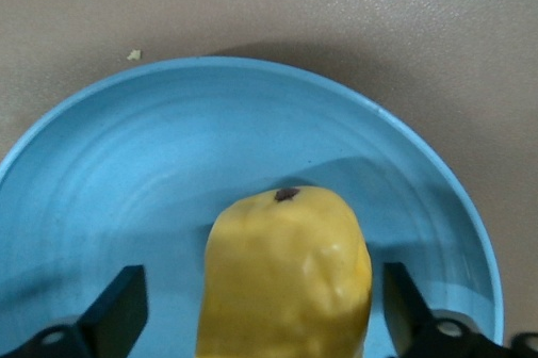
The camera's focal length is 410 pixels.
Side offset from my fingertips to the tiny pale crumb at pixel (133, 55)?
Probably 5.1 centimetres to the left.
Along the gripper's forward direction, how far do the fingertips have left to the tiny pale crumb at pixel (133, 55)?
0.6 centimetres along the approach axis.
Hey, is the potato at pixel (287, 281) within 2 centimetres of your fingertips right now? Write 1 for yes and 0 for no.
0
